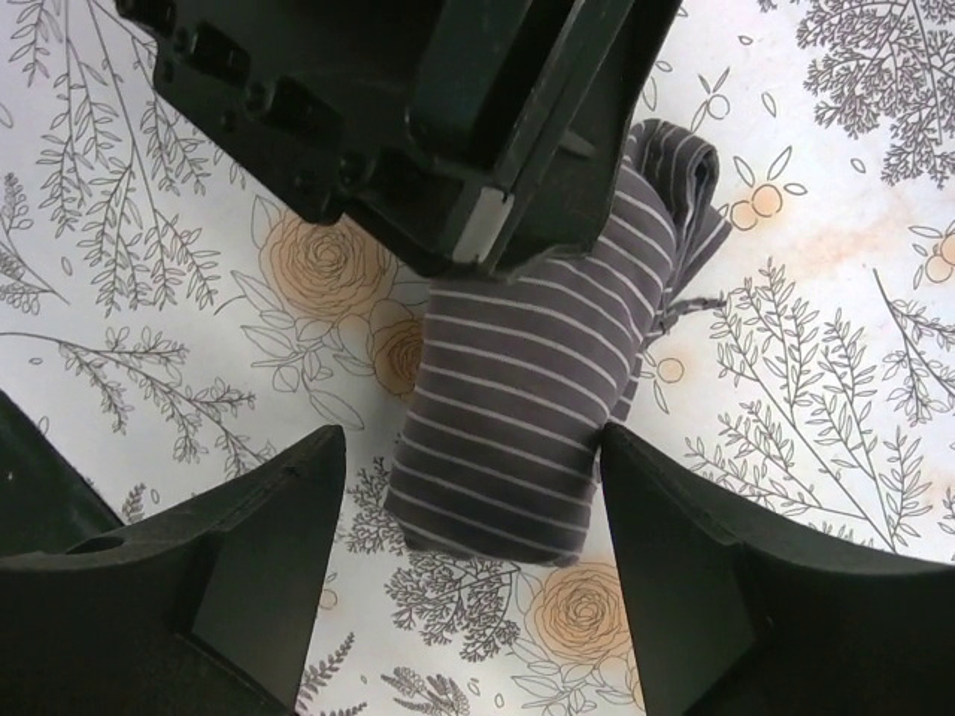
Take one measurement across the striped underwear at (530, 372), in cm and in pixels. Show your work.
Physical size ≈ 12.7 cm
Edge pixels: (437, 549), (662, 123)
Apparent size = √((662 - 437)² + (549 - 123)²) = 482 px
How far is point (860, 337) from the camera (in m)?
0.18
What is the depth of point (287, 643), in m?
0.10
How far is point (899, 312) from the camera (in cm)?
18.2
